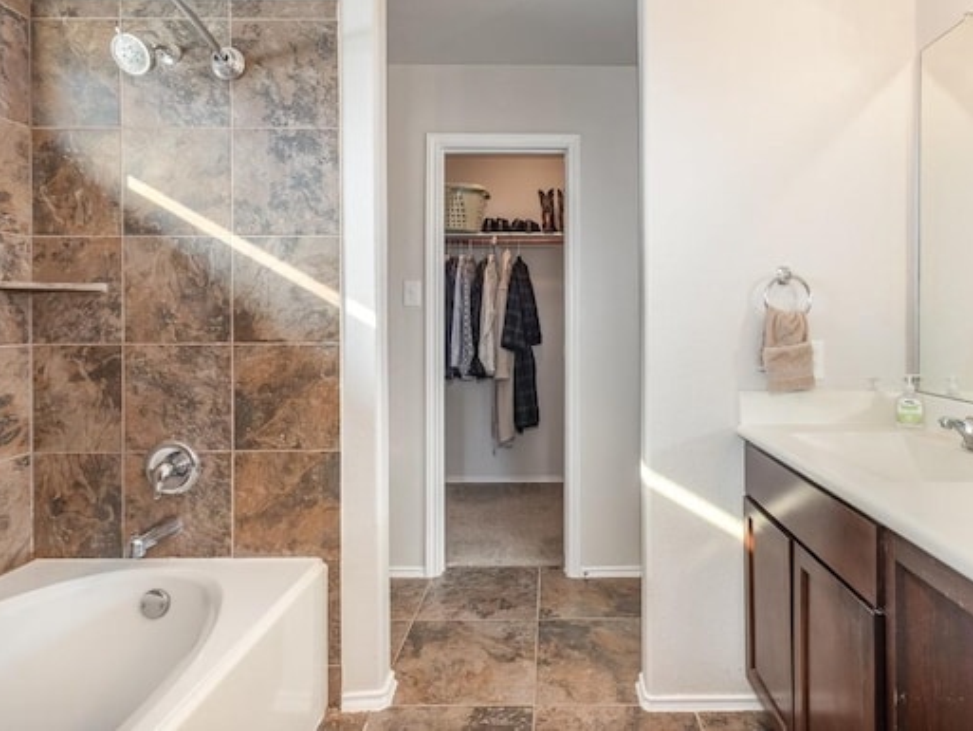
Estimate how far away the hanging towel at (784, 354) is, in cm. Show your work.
Endpoints: (784, 309), (789, 392)
Real span ≈ 24.4 cm
Span in pixels = √((789 - 784)² + (392 - 309)²) = 83 px
Focal length ≈ 550 px
Depth = focal length × real span / span in pixels = 550 × 24.4 / 83 = 161.7 cm
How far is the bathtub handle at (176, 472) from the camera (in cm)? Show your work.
Endpoints: (173, 440), (173, 495)
Real span ≈ 16.5 cm
Span in pixels = 495 - 440 = 55 px
Depth = focal length × real span / span in pixels = 550 × 16.5 / 55 = 165.0 cm
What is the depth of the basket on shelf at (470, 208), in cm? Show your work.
Endpoints: (467, 183), (467, 232)
Real span ≈ 28.2 cm
Span in pixels = 232 - 183 = 49 px
Depth = focal length × real span / span in pixels = 550 × 28.2 / 49 = 316.5 cm
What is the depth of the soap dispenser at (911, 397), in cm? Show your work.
Endpoints: (909, 374), (909, 425)
Real span ≈ 15.3 cm
Span in pixels = 425 - 374 = 51 px
Depth = focal length × real span / span in pixels = 550 × 15.3 / 51 = 165.0 cm
